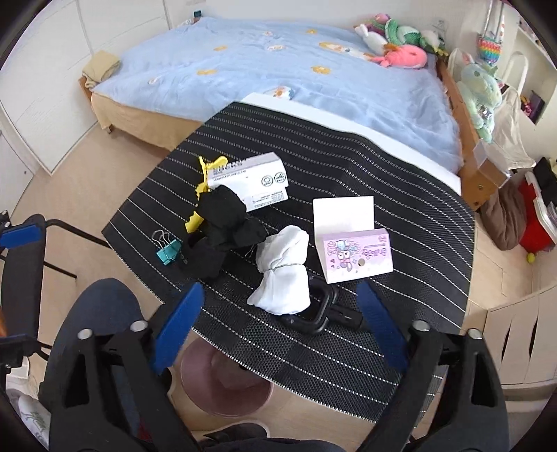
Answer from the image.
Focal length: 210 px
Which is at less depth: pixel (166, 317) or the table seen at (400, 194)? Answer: pixel (166, 317)
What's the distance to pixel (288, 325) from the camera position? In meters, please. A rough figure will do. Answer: 0.16
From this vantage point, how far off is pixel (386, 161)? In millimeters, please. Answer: 248
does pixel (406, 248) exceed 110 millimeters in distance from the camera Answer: yes
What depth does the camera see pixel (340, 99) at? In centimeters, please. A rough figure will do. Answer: 39
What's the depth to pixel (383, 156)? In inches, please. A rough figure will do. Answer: 10
